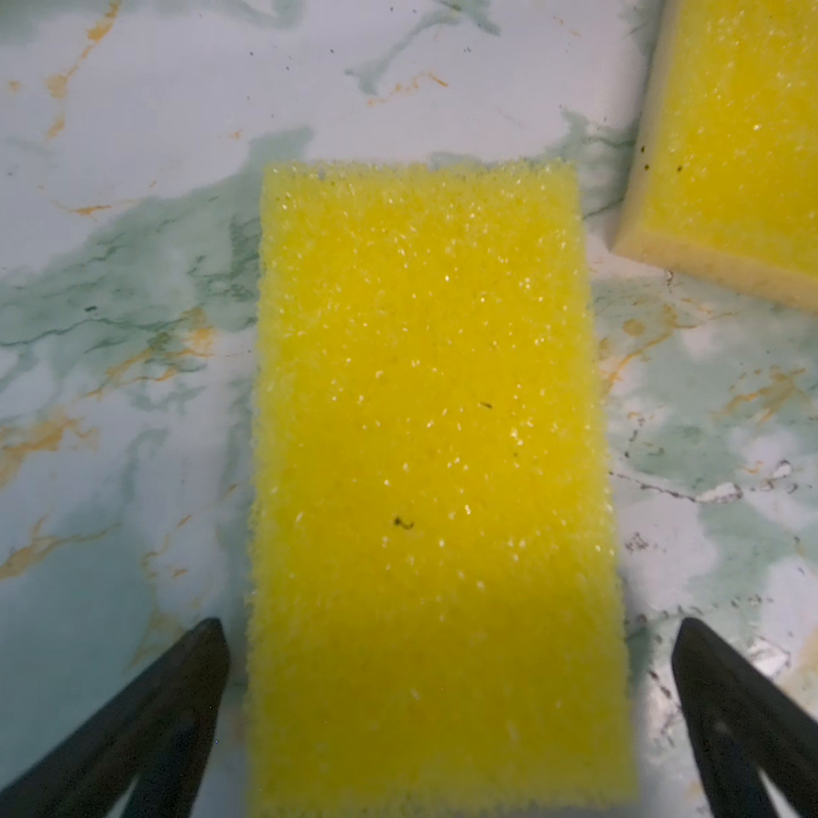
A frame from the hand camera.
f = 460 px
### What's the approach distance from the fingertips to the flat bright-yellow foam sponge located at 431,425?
1.5 centimeters

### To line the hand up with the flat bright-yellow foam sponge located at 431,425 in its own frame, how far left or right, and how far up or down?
0.2 centimeters left, 4.0 centimeters up

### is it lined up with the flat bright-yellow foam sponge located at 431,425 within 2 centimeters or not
no

